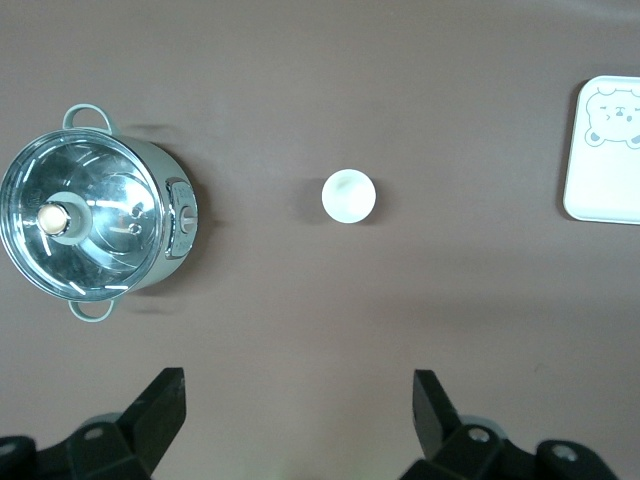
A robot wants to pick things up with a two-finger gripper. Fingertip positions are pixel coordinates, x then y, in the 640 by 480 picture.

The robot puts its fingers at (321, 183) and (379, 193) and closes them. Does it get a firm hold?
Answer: Yes

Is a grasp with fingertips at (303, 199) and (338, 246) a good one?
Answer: No

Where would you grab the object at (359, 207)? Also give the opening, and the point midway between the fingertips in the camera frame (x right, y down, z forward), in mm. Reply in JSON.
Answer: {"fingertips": [[320, 205], [377, 187]], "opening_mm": 90, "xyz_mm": [38, -73, 590]}

